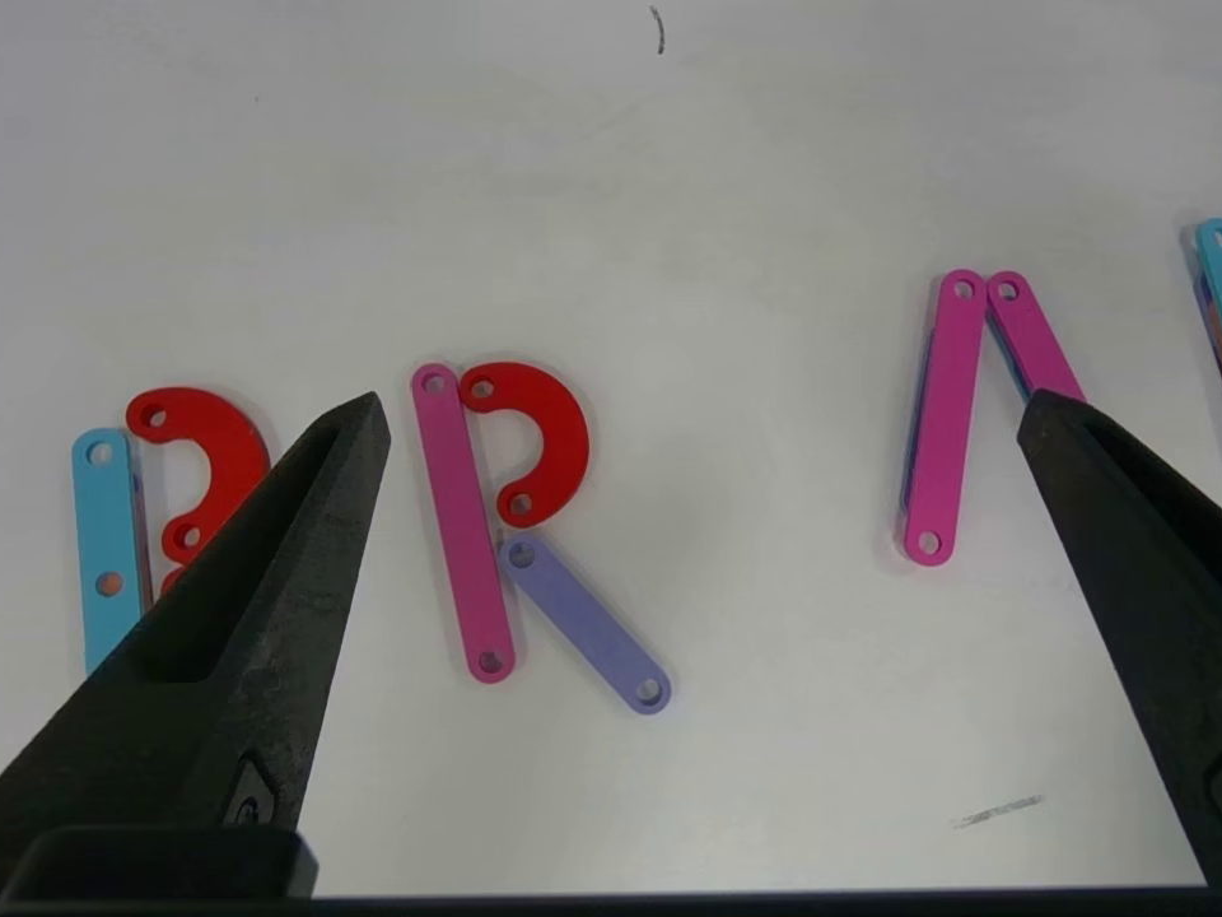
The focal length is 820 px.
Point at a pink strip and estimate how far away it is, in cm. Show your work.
Location: (443, 428)
Endpoints: (430, 365), (495, 682)
Size in pixels = √((495 − 430)² + (682 − 365)²) = 324 px
Real size ≈ 13.1 cm
Distance from the camera = focal length × real size ÷ size in pixels = 820 × 13.1 ÷ 324 = 33.2 cm
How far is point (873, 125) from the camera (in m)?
0.40
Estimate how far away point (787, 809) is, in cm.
31.1
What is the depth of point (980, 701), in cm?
32.6
